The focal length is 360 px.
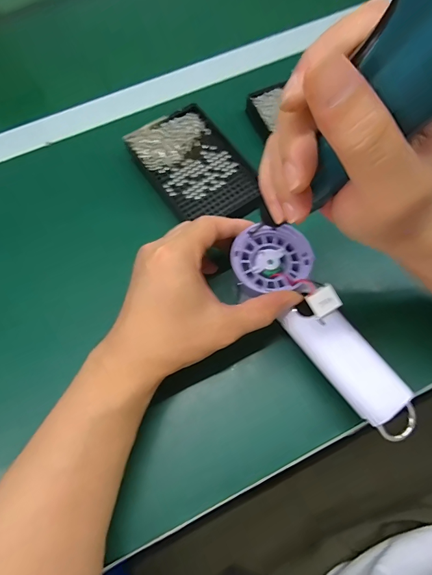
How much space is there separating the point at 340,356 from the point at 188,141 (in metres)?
0.262

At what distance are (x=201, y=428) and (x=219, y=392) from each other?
0.032m

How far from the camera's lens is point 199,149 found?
378mm

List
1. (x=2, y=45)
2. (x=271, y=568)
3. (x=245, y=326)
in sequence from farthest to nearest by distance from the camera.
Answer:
(x=2, y=45), (x=271, y=568), (x=245, y=326)

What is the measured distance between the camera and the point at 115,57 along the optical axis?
3.845 feet

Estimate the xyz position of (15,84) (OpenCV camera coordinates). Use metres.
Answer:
(-0.625, -0.633, 1.129)

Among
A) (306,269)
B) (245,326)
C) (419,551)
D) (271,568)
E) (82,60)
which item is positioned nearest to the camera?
(245,326)

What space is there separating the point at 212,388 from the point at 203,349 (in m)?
0.068

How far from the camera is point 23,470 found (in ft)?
0.739

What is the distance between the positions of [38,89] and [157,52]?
15.91 inches

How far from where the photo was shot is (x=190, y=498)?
0.918 feet

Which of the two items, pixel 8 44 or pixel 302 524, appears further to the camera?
pixel 8 44

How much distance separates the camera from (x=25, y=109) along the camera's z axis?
1176 mm

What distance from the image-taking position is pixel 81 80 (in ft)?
3.929

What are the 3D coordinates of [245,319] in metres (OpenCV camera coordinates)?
(0.021, 0.023, 0.256)

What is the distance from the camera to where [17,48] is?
107.8 centimetres

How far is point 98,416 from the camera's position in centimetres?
23.0

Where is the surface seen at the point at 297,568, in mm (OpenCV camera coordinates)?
(84, 291, 371)

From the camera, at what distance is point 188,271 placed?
240mm

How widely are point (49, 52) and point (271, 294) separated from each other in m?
1.257

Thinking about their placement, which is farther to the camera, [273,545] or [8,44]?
[8,44]

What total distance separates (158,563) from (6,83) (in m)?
1.313

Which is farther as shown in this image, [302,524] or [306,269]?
[302,524]
